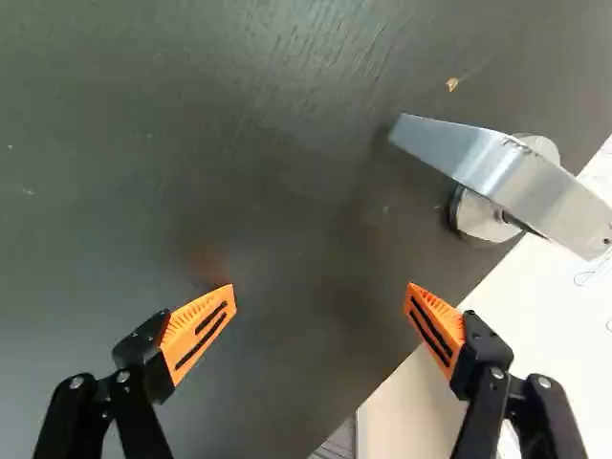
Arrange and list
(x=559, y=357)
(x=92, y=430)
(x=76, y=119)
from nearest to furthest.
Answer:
(x=92, y=430)
(x=76, y=119)
(x=559, y=357)

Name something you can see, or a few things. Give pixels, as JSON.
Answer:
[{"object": "lever handle", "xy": [541, 185]}]

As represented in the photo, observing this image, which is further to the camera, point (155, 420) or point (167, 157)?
point (167, 157)

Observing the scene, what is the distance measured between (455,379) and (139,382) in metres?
0.15

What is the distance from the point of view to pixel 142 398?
91mm

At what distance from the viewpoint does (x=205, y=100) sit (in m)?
0.14

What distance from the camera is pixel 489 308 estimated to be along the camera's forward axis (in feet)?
2.01

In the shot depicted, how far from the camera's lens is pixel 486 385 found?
9.8 centimetres

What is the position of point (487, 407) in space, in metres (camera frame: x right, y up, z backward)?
(0.069, -0.068, -0.089)

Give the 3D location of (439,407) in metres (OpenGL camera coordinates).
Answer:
(0.392, -0.532, -0.707)

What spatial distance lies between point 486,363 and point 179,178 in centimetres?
20.8

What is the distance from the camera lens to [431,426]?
698 millimetres

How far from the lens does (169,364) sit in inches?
4.43

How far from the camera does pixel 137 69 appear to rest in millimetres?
124

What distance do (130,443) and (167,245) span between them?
125mm

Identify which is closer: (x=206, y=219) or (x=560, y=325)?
(x=206, y=219)

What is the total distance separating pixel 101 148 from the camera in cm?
13.8
